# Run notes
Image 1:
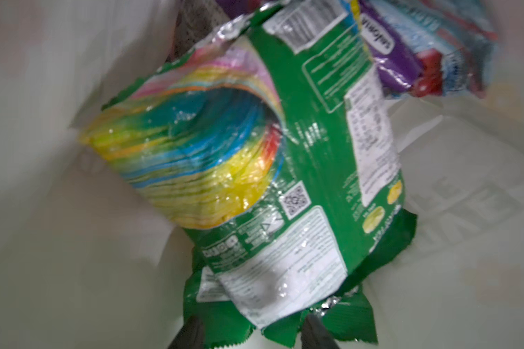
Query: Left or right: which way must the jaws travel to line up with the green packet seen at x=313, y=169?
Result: right
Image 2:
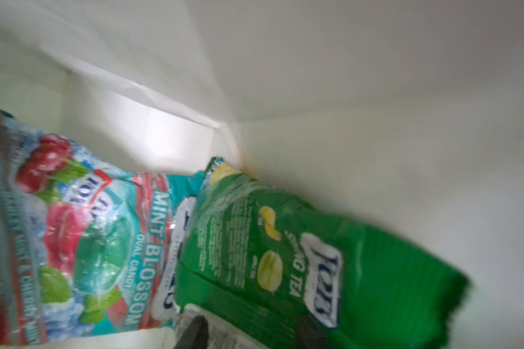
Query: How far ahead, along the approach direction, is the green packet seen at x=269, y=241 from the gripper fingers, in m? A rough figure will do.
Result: 0.02
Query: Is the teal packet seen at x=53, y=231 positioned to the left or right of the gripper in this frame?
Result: left
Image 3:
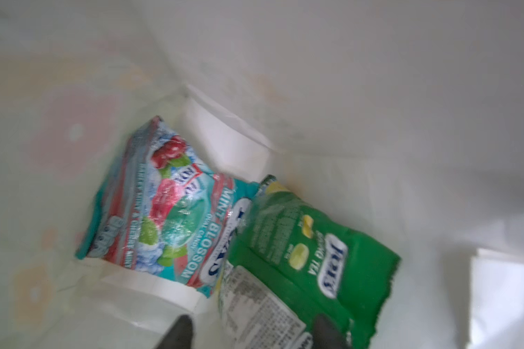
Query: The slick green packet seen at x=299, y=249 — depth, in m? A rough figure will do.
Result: 0.14
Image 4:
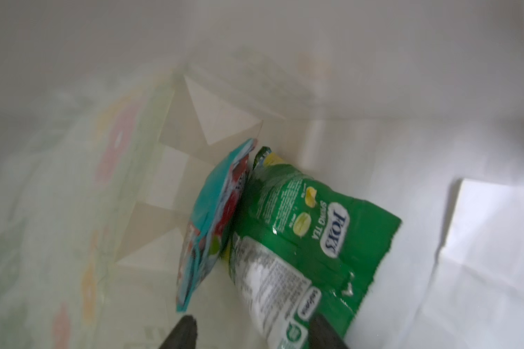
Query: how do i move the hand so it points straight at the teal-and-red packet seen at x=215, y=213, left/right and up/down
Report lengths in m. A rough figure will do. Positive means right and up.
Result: -0.02, 0.00
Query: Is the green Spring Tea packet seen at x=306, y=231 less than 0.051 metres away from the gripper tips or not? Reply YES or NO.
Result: NO.
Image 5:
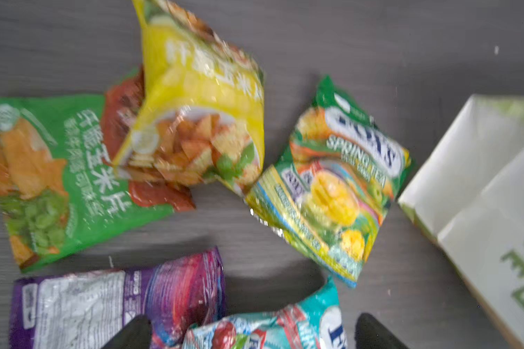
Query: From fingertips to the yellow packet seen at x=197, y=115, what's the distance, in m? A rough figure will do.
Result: 0.14
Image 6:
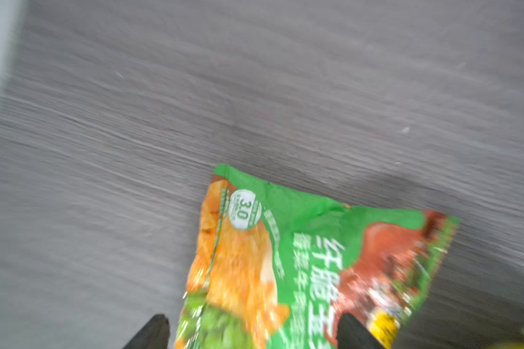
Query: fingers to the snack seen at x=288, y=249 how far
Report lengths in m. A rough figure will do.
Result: 0.05
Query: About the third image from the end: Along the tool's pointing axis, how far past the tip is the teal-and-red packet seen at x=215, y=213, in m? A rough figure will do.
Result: 0.08
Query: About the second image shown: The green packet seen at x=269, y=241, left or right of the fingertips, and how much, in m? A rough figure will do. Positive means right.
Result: 0.01
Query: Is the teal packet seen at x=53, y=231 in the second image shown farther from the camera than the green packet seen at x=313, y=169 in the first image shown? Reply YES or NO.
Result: YES.
